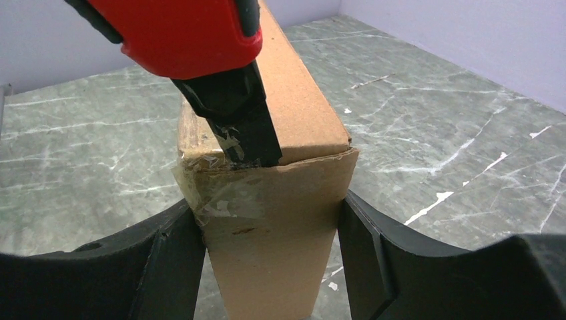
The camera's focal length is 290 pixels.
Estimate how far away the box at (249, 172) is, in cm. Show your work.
True span ≈ 6.1 cm
Edge pixels: (185, 197), (348, 134)
Span in pixels = √((348 − 185)² + (197 − 134)²) = 175 px
Depth = focal length × true span ÷ span in pixels = 290 × 6.1 ÷ 175 = 10.1 cm
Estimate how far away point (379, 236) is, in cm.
8.3
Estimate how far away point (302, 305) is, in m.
0.18
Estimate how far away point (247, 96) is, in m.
0.08
